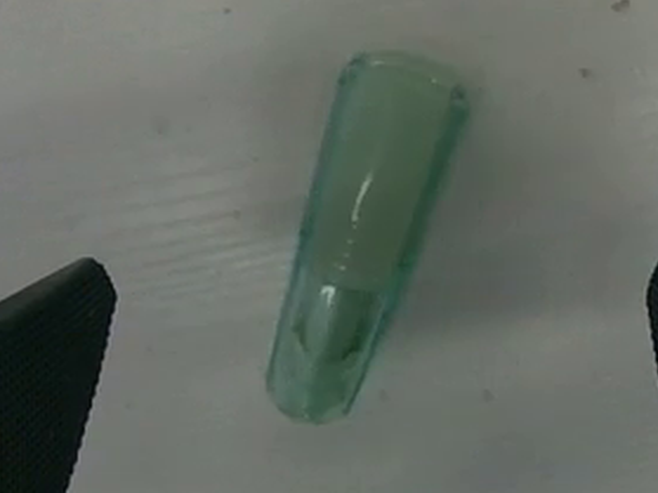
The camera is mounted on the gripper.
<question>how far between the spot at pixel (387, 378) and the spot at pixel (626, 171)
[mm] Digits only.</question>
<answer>70</answer>
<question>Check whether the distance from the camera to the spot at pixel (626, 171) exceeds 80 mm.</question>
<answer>Yes.</answer>
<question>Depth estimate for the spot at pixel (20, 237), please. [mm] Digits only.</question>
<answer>213</answer>
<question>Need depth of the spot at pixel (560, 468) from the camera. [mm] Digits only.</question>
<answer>211</answer>
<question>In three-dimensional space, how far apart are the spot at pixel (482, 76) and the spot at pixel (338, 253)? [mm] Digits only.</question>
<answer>46</answer>
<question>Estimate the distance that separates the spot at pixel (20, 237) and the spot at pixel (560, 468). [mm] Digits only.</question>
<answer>133</answer>
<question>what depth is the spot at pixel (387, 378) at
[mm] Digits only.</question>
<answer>210</answer>
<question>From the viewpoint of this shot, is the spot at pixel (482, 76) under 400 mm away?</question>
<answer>Yes.</answer>
